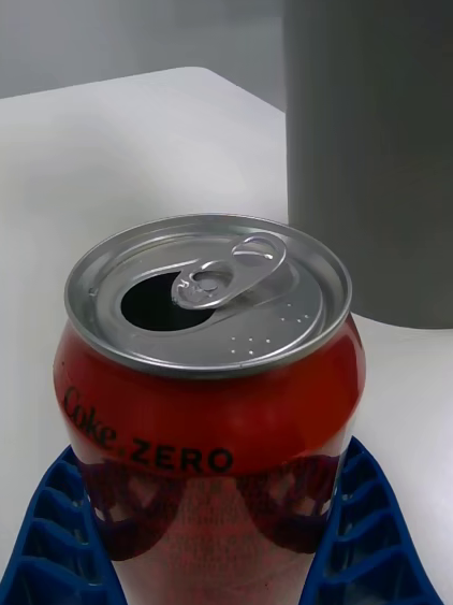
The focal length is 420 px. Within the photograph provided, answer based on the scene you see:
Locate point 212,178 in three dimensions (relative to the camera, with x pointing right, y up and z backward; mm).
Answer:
(-15, 123, -419)

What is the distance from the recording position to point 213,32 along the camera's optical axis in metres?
1.288

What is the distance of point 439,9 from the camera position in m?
0.151

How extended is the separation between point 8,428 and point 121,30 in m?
1.334

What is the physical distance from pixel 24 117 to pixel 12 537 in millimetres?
557

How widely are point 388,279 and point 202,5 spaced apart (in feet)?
4.360

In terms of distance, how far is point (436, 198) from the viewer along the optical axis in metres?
0.201

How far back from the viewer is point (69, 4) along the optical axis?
1.138m

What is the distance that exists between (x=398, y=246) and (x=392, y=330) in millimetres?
61

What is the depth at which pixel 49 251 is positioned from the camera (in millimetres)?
334

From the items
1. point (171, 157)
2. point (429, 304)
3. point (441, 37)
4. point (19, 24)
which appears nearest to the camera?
point (441, 37)

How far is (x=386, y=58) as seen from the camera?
171 mm

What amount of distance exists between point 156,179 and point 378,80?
0.924 ft

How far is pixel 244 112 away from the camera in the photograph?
0.550 meters

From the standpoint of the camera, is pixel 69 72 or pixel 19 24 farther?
pixel 69 72

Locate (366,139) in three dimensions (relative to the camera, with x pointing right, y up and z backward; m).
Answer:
(0.066, 0.077, -0.199)

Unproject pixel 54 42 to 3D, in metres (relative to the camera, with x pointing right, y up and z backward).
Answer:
(-0.498, 0.751, -1.180)

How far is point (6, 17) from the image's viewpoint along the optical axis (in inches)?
43.85

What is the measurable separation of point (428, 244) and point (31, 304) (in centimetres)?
25.1

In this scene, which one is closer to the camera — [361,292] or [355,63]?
[355,63]

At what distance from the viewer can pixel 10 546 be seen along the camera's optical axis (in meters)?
0.177

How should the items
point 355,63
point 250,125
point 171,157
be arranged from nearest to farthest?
1. point 355,63
2. point 171,157
3. point 250,125

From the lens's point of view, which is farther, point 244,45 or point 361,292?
point 244,45
